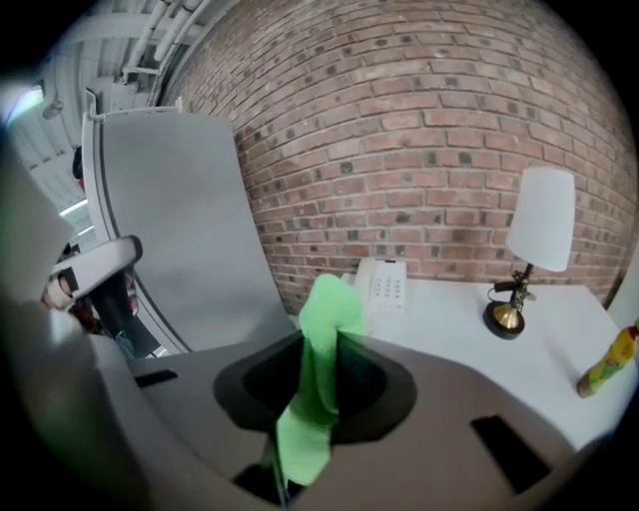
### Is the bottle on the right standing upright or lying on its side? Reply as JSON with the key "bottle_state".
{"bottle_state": "upright"}

### So how far away from us is the bright green cloth at (324,335) in this picture? Round it. Reply in plain English.
Somewhere near 9 cm.

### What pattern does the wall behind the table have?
The wall has rows of reddish bricks with lighter mortar lines, and some bricks have dark spots.

### Point (320,229) vs the white desk phone at (381,279): is the first one nearer the camera?
No

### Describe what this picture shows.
A gripper's wide-angle camera view shows a green cloth at the gripper, with a white table holding a phone, a lamp and a yellow bottle in front of a brick wall.

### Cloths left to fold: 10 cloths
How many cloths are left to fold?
10 cloths

### Depth to point (243,238), please. Round it. Reply in plain English.
I'd estimate 60 cm.

